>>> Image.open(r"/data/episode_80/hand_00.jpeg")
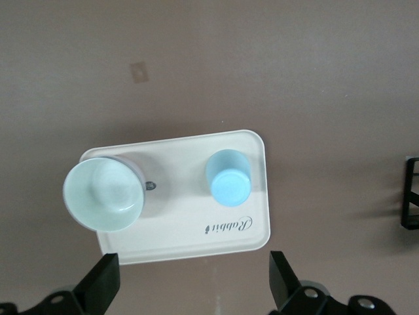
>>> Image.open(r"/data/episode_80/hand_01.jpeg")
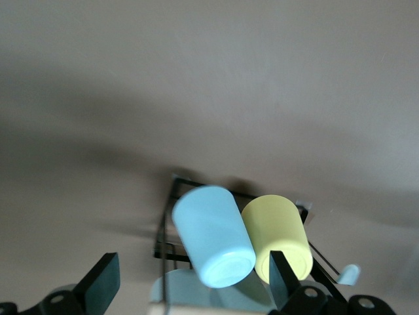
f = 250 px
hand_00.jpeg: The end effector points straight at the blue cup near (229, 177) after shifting 33 mm right and 23 mm up.
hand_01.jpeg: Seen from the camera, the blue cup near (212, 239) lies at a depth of 250 mm.
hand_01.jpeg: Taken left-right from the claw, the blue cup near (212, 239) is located 12 mm right.
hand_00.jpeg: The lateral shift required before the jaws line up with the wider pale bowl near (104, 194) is 170 mm left.
